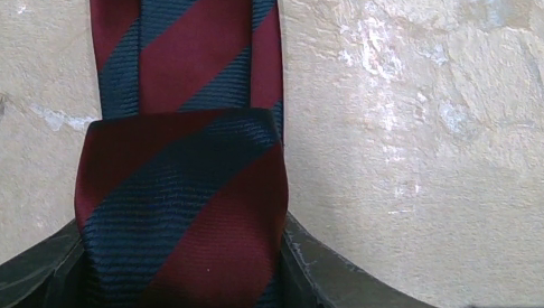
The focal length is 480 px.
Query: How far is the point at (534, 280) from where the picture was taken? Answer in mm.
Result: About 163 mm
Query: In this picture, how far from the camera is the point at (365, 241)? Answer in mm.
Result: About 159 mm
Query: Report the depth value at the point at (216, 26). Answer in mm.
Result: About 150 mm
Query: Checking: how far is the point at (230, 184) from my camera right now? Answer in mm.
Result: About 111 mm
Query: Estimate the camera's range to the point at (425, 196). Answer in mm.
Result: About 162 mm
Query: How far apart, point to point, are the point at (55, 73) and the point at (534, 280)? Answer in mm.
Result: About 168 mm
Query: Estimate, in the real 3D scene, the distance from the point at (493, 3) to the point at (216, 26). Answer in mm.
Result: About 95 mm
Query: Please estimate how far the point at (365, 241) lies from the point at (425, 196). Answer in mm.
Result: About 24 mm
